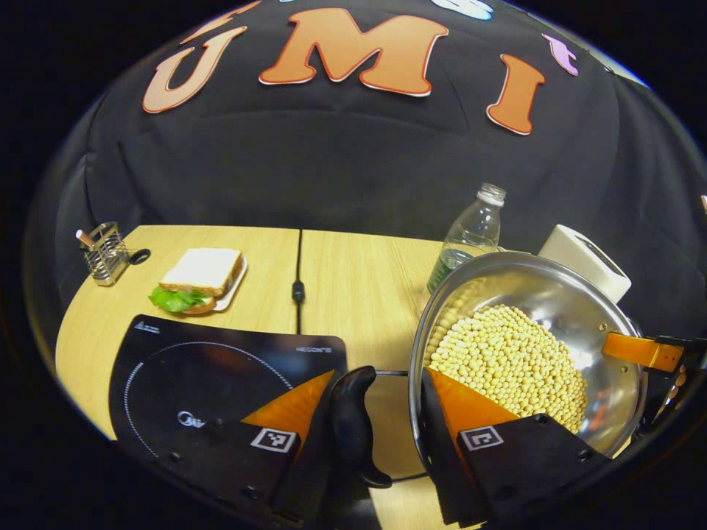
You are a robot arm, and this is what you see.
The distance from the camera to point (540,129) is 14.3 inches.
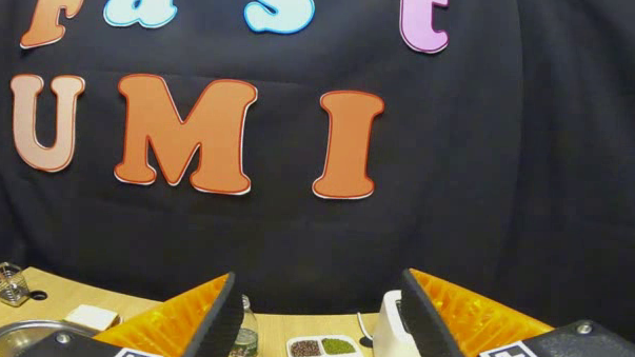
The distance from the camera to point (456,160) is 35.0 inches.
